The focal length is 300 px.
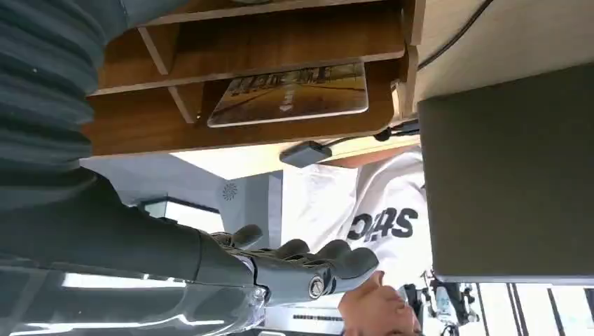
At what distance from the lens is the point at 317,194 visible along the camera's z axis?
0.646 metres

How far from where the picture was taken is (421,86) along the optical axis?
1.142ft

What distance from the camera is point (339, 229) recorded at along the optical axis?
0.654 metres

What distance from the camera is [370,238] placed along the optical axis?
0.718 metres

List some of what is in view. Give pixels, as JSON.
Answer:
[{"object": "card", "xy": [290, 95]}]

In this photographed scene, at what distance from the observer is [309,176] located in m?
0.649

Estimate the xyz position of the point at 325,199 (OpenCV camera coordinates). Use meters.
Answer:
(0.060, 0.061, 0.644)

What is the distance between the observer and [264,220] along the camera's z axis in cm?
165.2

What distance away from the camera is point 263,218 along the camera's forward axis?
165.0cm

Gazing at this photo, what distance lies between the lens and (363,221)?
0.677 meters

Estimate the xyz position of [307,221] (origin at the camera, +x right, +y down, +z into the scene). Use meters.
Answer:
(0.022, 0.109, 0.649)
